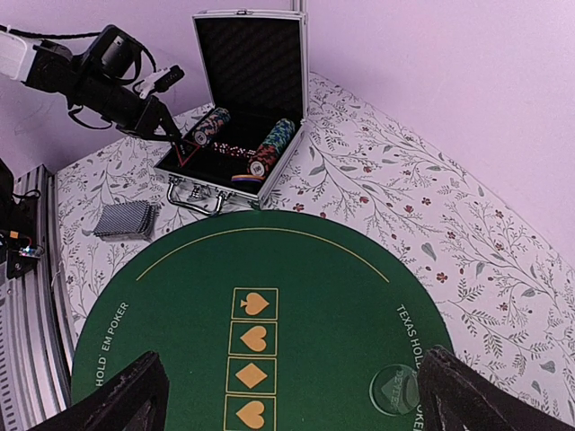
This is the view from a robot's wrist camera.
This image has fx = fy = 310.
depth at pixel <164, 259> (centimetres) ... 40.4
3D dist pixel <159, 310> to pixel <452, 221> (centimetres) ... 45.1
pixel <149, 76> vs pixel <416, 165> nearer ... pixel <149, 76>
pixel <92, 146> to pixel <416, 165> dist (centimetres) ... 72.7
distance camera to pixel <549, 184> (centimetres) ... 37.2
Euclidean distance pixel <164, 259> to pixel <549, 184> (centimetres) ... 61.0
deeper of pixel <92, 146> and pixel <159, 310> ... pixel <92, 146>
